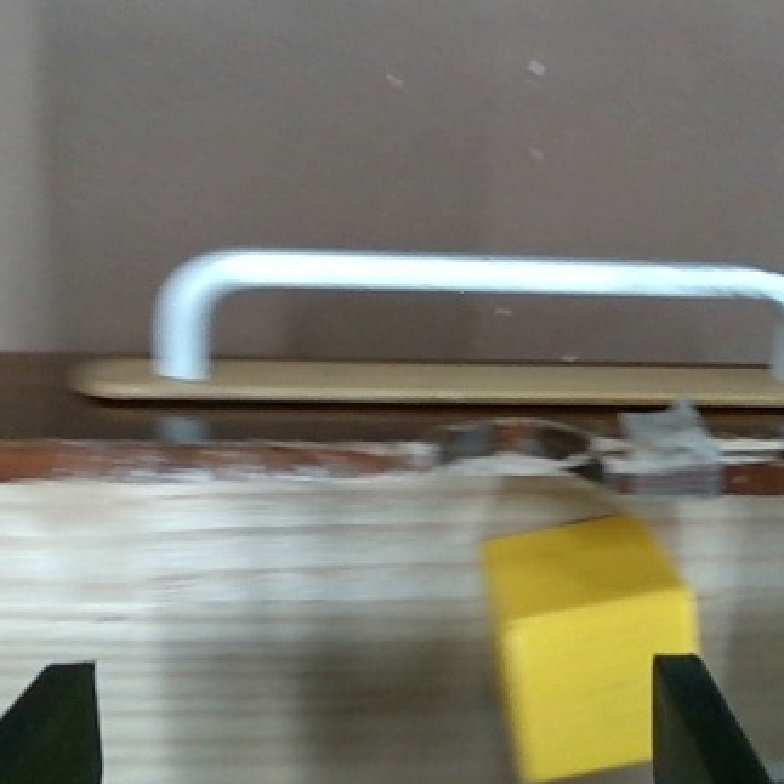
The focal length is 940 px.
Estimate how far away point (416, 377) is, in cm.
23.7
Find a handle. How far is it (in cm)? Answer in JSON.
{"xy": [484, 280], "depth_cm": 23.0}
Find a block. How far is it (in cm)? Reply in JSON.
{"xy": [586, 649], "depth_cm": 23.0}
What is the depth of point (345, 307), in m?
0.376
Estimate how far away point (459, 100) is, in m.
0.359
